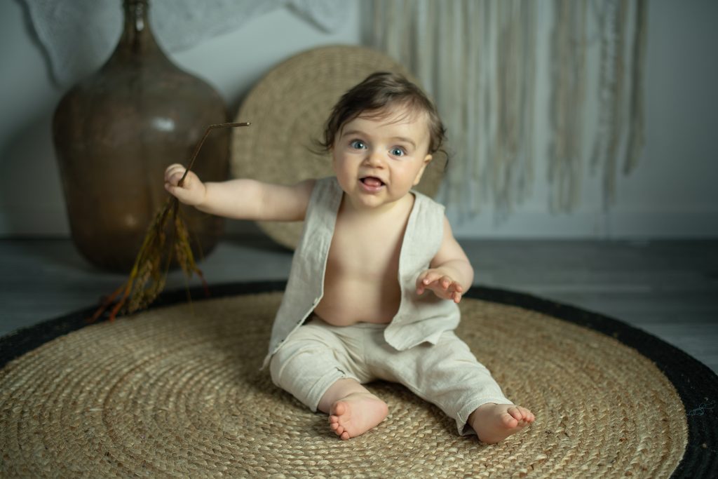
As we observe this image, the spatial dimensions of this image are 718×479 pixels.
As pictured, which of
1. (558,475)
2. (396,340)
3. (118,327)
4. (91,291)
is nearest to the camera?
(558,475)

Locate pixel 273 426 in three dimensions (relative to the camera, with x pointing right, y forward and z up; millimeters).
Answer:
(-107, 859, -233)

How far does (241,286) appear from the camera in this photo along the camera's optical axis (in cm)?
143

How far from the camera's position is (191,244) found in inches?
64.0

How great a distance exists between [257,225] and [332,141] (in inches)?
37.5

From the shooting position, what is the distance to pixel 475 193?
1.88 meters

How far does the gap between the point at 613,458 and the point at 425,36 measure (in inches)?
49.8

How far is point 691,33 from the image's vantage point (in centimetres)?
177

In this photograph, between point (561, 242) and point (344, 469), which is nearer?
point (344, 469)

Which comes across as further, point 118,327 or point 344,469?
point 118,327

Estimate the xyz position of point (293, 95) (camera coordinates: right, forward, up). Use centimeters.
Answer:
(-16, 173, 36)

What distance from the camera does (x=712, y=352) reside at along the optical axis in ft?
3.58

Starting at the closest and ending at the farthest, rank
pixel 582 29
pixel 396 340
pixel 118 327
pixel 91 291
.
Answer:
pixel 396 340 < pixel 118 327 < pixel 91 291 < pixel 582 29

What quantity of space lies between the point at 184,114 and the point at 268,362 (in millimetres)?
714

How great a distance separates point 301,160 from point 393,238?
0.83 metres

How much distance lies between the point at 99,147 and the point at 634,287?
1.18 meters

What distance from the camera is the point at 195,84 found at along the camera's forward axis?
1.56 m

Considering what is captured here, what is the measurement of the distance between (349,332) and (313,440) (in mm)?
207

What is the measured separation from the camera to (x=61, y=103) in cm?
153

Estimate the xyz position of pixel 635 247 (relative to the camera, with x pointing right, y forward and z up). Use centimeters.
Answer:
(73, 181, -2)

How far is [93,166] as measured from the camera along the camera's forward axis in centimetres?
150

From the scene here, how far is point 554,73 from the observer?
1.80 m
